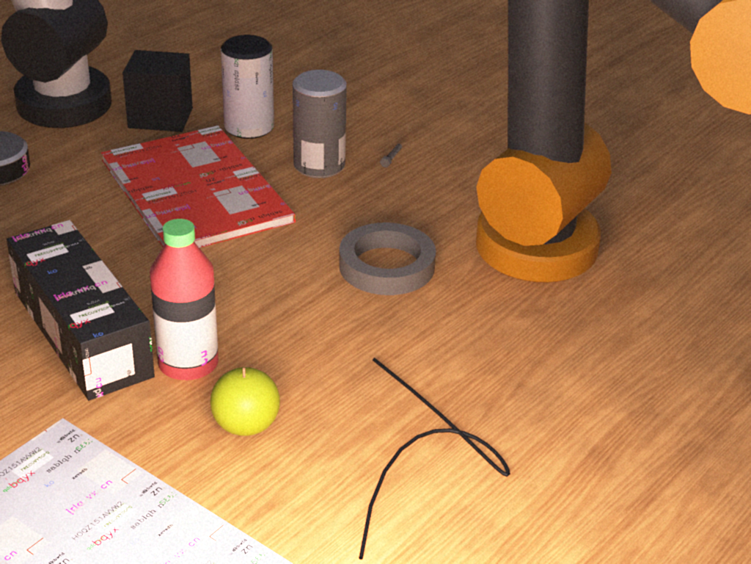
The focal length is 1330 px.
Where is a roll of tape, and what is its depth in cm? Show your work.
Location: (387, 277)
Endpoints: (339, 258), (435, 258)
Size in pixels = 435 - 339 = 96 px
Physical size ≈ 10.8 cm
Distance from the camera = focal length * physical size / size in pixels = 1330 * 10.8 / 96 = 149.6 cm
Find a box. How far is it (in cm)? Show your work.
Location: (158, 90)
Endpoints: (157, 51), (157, 130)
Size in pixels = 130 - 51 = 79 px
Physical size ≈ 10.3 cm
Distance from the camera = focal length * physical size / size in pixels = 1330 * 10.3 / 79 = 173.4 cm
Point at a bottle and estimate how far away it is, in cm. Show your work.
Location: (183, 305)
Endpoints: (152, 302), (214, 296)
Size in pixels = sqrt((214 - 152)^2 + (302 - 296)^2) = 62 px
Physical size ≈ 6.0 cm
Distance from the camera = focal length * physical size / size in pixels = 1330 * 6.0 / 62 = 128.7 cm
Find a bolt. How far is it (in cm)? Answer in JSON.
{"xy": [390, 156], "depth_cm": 170.3}
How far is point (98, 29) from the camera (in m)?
1.749
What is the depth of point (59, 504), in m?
1.207
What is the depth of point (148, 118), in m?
1.750
